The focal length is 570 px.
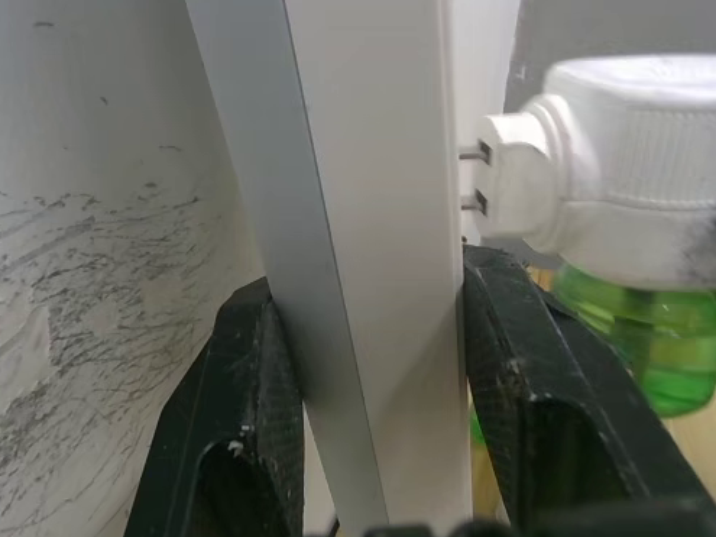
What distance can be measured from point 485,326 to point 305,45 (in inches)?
1.59

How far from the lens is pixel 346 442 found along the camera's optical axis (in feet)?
0.313

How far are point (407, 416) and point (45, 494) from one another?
0.273 ft

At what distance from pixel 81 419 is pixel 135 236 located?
42 mm

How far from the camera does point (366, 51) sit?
0.208ft

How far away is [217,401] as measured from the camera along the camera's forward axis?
67 millimetres

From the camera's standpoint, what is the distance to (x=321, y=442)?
0.324 feet

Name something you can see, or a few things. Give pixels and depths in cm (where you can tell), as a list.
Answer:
- green liquid bottle [642,335]
- heater [658,159]: 9.5 cm

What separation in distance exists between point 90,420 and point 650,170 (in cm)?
12.3

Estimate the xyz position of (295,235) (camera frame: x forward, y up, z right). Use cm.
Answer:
(7.5, 0.4, -0.8)

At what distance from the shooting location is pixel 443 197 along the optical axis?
0.242ft

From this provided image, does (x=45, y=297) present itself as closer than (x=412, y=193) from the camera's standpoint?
No

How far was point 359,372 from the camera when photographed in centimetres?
8.4

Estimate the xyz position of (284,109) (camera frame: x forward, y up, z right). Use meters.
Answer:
(0.066, 0.019, -0.009)

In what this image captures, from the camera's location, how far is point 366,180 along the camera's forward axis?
0.070 meters

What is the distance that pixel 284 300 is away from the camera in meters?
0.081

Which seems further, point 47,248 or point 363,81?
point 47,248

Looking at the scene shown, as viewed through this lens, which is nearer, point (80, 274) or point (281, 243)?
point (281, 243)
